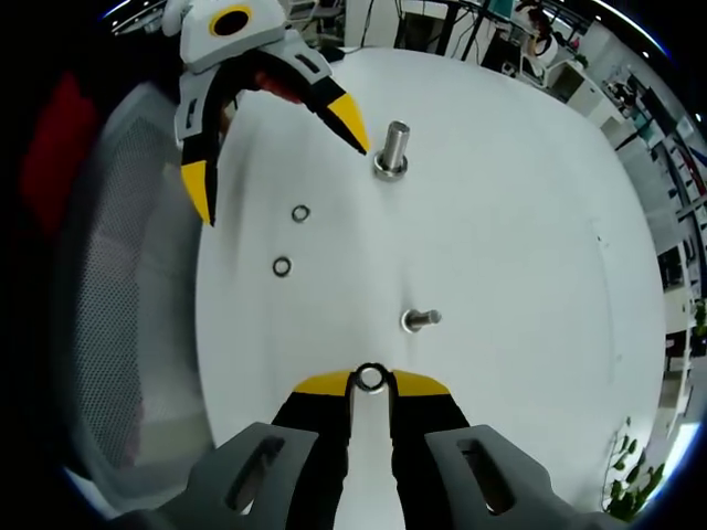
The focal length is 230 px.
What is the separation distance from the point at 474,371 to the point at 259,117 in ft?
1.34

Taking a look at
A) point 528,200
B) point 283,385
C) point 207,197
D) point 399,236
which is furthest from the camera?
point 528,200

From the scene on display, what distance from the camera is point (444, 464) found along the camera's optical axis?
41 millimetres

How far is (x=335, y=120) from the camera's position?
0.495ft

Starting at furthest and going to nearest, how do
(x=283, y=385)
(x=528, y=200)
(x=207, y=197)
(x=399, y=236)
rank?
(x=528, y=200) > (x=399, y=236) > (x=283, y=385) > (x=207, y=197)

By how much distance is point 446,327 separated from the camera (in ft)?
0.65

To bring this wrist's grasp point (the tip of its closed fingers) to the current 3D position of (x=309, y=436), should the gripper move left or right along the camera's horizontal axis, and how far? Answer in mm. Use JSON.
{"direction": "left", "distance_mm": 19}

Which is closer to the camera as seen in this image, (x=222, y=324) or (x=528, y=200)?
(x=222, y=324)

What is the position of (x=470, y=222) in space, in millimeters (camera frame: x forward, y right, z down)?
(229, 115, -51)

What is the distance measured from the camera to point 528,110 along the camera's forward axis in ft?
1.05

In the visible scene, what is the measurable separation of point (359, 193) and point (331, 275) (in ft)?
0.29

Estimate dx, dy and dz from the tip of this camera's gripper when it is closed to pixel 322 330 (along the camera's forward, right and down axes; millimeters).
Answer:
(68, -38, -10)

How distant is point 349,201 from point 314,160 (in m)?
0.07

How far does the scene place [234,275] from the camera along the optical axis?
0.659 feet

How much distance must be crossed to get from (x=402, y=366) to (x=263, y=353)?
122 mm

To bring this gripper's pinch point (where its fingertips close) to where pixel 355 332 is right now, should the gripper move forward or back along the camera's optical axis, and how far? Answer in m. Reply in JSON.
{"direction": "forward", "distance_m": 0.069}

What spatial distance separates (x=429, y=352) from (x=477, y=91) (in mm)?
468

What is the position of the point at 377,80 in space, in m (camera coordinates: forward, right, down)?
(0.293, 0.025, -0.315)

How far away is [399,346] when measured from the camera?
0.635 ft

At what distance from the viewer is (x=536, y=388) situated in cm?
18.5

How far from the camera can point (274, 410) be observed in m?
0.17

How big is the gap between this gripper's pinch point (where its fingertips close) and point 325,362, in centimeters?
7.2

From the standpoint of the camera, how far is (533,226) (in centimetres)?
23.6

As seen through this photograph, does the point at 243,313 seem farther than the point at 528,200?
No

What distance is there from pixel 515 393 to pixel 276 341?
0.809 ft

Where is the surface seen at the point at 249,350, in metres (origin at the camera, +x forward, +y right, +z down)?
(0.184, -0.101, 0.072)
